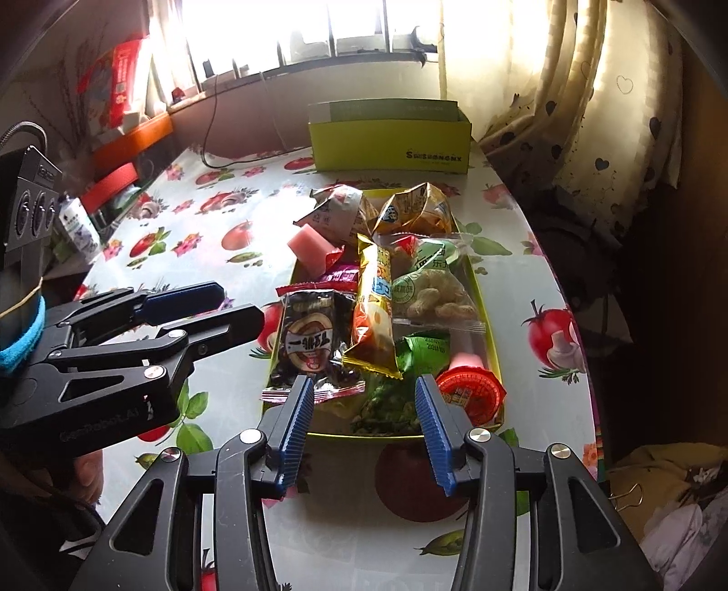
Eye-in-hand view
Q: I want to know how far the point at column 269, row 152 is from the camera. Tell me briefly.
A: Maybe 59.0 cm.
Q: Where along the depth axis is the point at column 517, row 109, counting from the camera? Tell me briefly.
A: It's roughly 45.6 cm from the lens.
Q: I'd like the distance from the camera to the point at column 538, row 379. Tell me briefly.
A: It's roughly 19.0 cm from the lens.
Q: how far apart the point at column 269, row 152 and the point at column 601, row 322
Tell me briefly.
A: They're about 91.4 cm apart.
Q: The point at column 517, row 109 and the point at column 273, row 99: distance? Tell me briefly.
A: 62.4 cm or so.
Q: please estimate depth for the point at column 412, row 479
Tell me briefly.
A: 15.8 cm, roughly.
